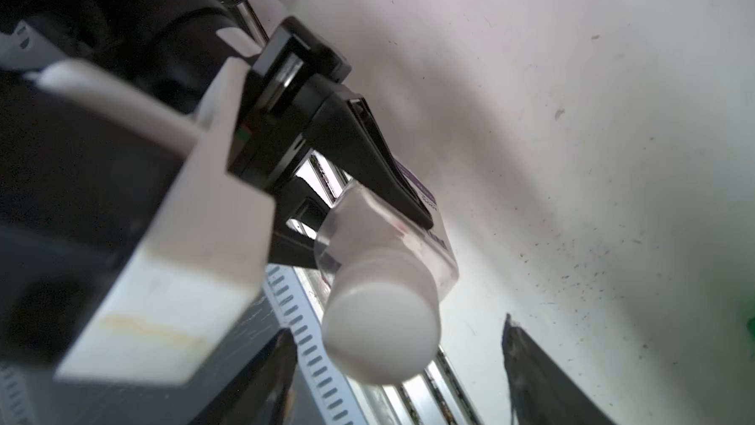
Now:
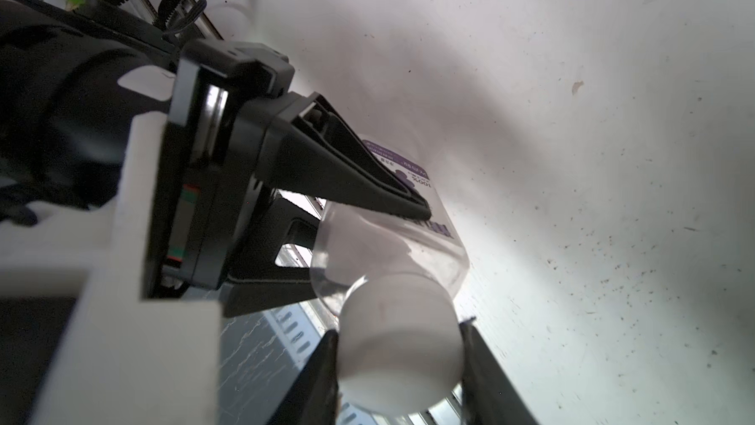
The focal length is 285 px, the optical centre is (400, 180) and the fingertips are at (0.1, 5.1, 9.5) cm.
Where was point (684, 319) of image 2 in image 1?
[625, 316]
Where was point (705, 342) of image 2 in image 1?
[639, 336]
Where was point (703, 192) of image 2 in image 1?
[648, 213]
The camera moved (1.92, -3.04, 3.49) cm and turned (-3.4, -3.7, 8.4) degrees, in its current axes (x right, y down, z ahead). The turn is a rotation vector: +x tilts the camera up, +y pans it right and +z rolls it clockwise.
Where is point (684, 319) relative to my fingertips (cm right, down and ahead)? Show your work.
Same point in image 1: (625, 316)
Lens distortion: small
Corrected for the turn = (625, 316) rotated by (3.4, 3.7, -8.4) degrees = (668, 267)
Shift in y = 267 - 319 = -52 px
Pixels from centre = 267 - 180 = 87 px
Depth = (focal length × move down - pixels from centre × move ahead) / shift = (285 × (-3.04) - 87 × 3.49) / (-52) = (-866.4 - 303.63) / (-52) = -1170.03 / (-52) = 22.5 cm
Right of the camera ≈ 22.6 cm
Down from the camera ≈ 10.3 cm
Offset = (right, down, depth) - fingertips = (22.6, 10.3, 22.5) - (0.1, 5.1, 9.5) = (22.5, 5.2, 13.0) cm
Between the fingers? no
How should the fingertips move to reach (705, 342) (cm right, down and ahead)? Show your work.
Same point in image 1: (639, 336)
Lens distortion: small
Corrected for the turn = (639, 336) rotated by (3.4, 3.7, -8.4) degrees = (685, 285)
Shift in y = 285 - 342 = -57 px
Pixels from centre = 285 - 180 = 105 px
Depth = (focal length × move down - pixels from centre × move ahead) / shift = (285 × (-3.04) - 105 × 3.49) / (-57) = (-866.4 - 366.45) / (-57) = -1232.85 / (-57) = 21.6 cm
Right of the camera ≈ 23.3 cm
Down from the camera ≈ 11.5 cm
Offset = (right, down, depth) - fingertips = (23.3, 11.5, 21.6) - (0.1, 5.1, 9.5) = (23.2, 6.4, 12.1) cm
Between the fingers? no
